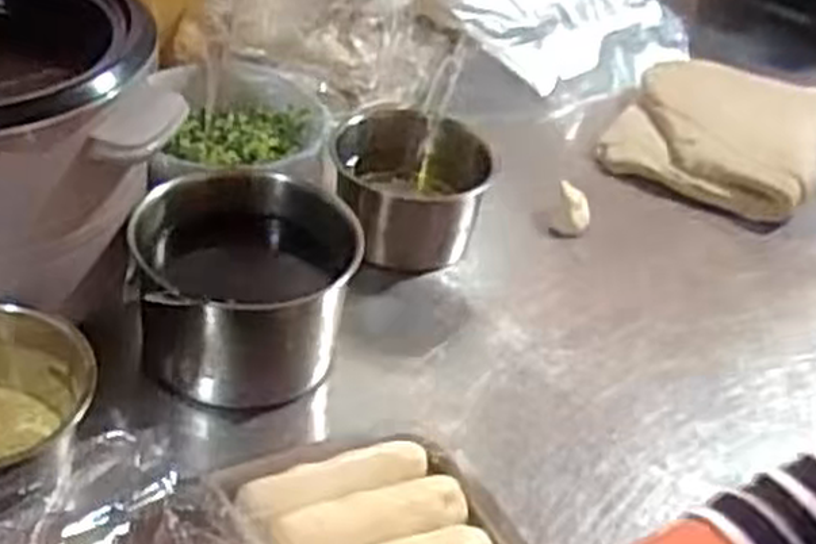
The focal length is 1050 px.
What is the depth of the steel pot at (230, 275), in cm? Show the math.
Edge pixels: (243, 169), (243, 411)
Real span ~ 16.7 cm
Apparent span = 411 - 169 = 242 px
Depth = focal length * real span / apparent span = 1050 * 16.7 / 242 = 72.5 cm
